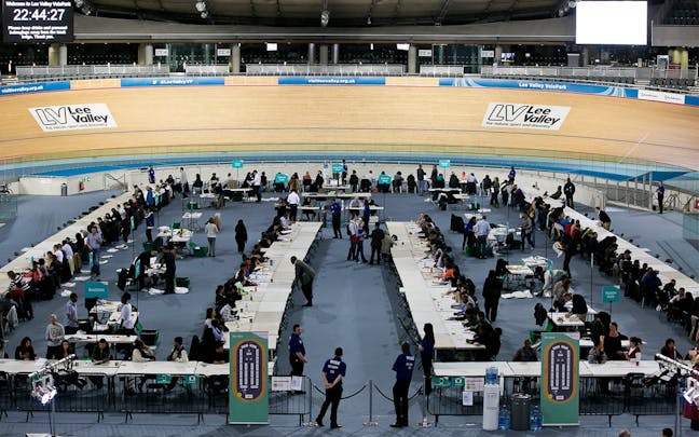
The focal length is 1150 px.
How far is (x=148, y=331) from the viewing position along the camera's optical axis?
79.1 feet

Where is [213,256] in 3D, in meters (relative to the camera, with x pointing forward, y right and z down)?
(34.81, -4.14, 1.14)

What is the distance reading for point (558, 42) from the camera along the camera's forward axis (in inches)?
2874

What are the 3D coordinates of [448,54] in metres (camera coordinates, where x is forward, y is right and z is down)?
(73.19, 6.29, -10.45)

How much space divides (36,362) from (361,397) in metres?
5.99

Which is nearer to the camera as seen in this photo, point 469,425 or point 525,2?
point 469,425

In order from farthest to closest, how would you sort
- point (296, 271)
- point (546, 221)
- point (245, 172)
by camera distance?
point (245, 172), point (546, 221), point (296, 271)

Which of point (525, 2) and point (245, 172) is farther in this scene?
point (525, 2)

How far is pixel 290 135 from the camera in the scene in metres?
61.2

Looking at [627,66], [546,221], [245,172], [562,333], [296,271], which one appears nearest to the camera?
[562,333]

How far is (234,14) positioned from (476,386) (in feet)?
179

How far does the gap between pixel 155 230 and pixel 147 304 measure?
1001 centimetres

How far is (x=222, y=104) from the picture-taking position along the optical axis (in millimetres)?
62406

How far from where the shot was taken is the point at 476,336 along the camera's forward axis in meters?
22.3

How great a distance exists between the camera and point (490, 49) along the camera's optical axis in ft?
240

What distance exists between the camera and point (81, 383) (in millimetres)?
20906

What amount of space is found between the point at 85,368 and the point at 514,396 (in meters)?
7.64

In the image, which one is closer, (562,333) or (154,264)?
(562,333)

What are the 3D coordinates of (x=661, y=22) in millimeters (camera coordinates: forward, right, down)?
(70438, 19157, -12044)

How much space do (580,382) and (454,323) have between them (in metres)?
3.19

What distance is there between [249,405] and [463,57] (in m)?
56.0

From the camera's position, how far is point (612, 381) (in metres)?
20.8

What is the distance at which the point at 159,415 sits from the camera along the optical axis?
20.0 meters
